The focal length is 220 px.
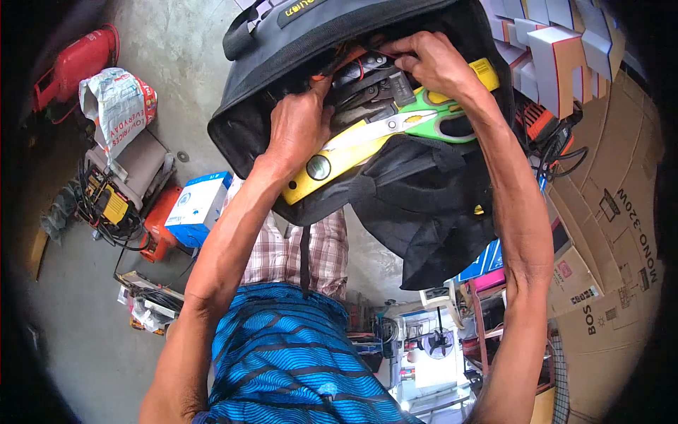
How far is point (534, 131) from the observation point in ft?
0.980

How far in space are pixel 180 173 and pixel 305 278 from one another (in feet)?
4.156

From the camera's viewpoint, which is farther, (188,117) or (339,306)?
(188,117)

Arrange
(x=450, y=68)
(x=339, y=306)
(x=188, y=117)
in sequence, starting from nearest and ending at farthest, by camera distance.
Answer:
(x=450, y=68) → (x=339, y=306) → (x=188, y=117)

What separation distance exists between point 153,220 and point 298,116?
145.7cm

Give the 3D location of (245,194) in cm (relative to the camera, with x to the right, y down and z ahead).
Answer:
(-11.8, -2.0, 25.1)

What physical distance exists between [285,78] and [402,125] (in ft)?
0.601

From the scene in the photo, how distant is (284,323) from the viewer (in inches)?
10.60

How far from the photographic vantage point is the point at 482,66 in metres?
0.206

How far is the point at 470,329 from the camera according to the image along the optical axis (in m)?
2.085

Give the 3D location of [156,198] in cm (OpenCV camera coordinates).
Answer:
(-123.0, -7.9, 106.1)

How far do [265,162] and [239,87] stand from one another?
0.336ft

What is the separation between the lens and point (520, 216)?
179 mm

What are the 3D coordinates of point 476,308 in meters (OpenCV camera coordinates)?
(1.011, 0.728, 1.261)

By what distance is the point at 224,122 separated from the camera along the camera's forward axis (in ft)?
0.801

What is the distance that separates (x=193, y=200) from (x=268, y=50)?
1126mm

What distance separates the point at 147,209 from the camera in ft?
3.321

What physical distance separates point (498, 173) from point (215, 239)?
0.351 m

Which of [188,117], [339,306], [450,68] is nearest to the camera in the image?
[450,68]

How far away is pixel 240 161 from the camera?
27.7cm

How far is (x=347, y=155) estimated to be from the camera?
0.293 metres
